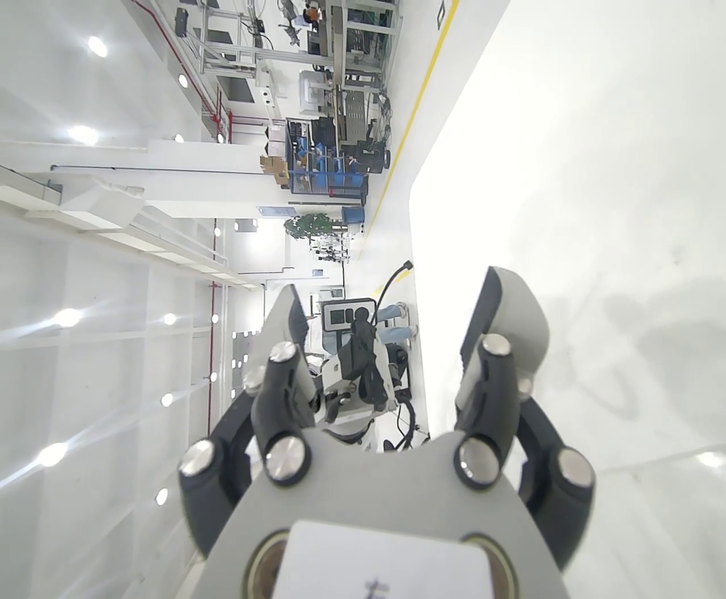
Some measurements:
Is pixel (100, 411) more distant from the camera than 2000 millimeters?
Yes.
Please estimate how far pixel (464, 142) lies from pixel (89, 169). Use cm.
Roughly 650.8 centimeters.
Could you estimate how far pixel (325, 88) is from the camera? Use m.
Roughly 3.570 meters.
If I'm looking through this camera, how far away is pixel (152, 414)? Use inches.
Roughly 188.5 inches.
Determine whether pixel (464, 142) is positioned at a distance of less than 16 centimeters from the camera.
No.
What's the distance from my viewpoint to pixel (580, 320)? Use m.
Roughly 0.201 meters.
